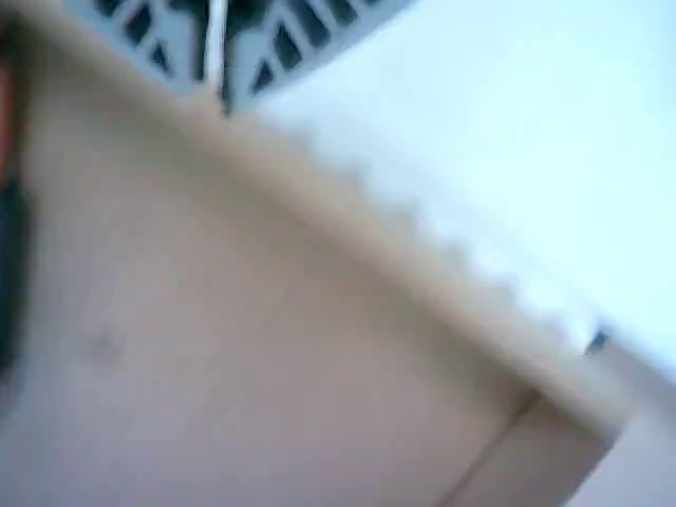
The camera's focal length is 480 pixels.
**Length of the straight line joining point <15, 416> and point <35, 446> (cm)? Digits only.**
1.8

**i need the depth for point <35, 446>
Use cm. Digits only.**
23.3

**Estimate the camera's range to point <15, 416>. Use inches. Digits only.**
9.3

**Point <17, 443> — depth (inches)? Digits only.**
9.2

